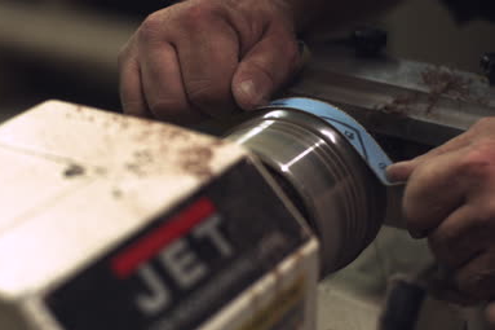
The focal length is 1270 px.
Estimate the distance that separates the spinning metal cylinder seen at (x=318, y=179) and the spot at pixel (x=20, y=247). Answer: About 22 centimeters, straight-line.
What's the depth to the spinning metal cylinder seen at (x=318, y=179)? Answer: It's 72 centimeters away.
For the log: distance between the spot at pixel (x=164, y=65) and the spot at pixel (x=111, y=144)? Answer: approx 26 centimeters
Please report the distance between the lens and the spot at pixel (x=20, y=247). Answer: About 56 centimeters from the camera.
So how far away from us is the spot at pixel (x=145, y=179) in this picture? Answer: 59 centimeters, roughly.
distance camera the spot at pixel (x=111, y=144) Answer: It's roughly 62 centimeters from the lens.
